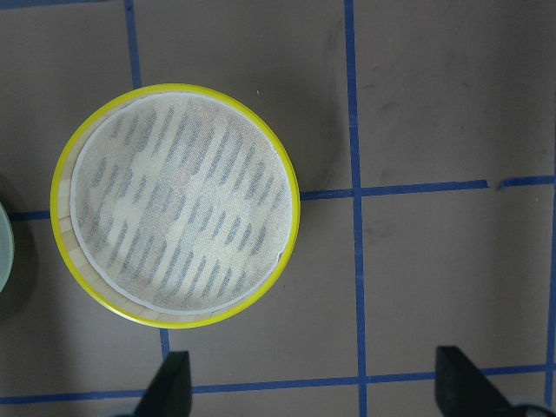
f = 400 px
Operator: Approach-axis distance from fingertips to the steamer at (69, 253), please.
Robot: Approx. 22.2 centimeters.
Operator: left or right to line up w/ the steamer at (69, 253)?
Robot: Left.
